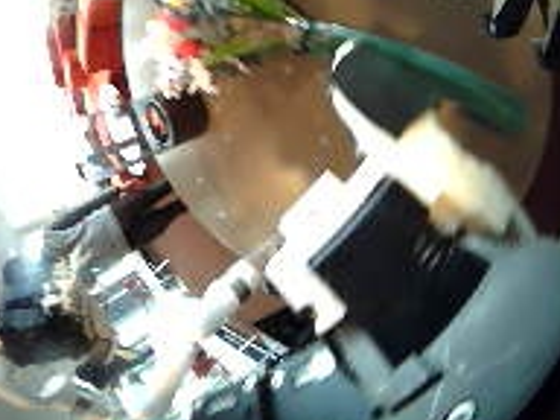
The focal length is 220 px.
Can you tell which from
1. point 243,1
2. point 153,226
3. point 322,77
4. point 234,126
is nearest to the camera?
point 243,1

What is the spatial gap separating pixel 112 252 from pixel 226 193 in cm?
108.6

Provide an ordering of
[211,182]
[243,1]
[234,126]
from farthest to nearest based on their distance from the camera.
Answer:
[211,182], [234,126], [243,1]

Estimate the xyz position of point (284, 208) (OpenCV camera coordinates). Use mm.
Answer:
(8, -2, 420)

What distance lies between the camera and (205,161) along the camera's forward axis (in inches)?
18.80

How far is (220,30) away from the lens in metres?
0.186

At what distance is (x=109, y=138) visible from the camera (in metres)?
0.260

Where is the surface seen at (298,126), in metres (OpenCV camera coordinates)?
(0.031, -0.116, 0.309)

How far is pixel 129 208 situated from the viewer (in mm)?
1177

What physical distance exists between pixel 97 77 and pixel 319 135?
7.327 feet

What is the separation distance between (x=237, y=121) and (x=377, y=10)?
0.273 meters

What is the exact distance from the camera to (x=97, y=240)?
1.007 metres

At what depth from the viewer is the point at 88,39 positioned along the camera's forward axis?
0.756 metres

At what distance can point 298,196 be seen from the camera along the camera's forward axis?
1.265 feet

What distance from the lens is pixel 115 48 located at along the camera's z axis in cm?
98.1

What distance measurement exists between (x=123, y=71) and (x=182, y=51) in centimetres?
181.5

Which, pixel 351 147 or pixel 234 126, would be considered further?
pixel 234 126

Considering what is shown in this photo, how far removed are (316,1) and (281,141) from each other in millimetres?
204

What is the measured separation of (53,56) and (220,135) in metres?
5.032

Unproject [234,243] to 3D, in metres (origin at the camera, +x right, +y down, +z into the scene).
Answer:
(-0.117, 0.093, 0.601)

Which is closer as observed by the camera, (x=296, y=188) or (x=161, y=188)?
(x=296, y=188)

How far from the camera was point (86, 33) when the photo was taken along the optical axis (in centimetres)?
69.7

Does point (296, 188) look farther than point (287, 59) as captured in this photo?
Yes
